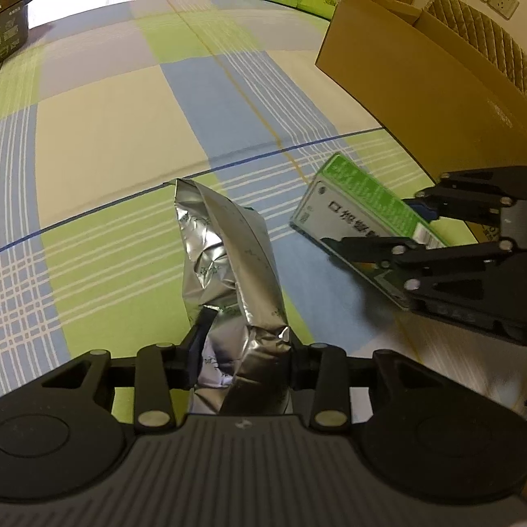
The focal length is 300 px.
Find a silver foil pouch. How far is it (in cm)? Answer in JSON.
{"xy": [230, 269], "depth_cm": 12.0}
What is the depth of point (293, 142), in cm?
26.5
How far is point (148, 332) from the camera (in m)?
0.176
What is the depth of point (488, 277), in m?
0.107
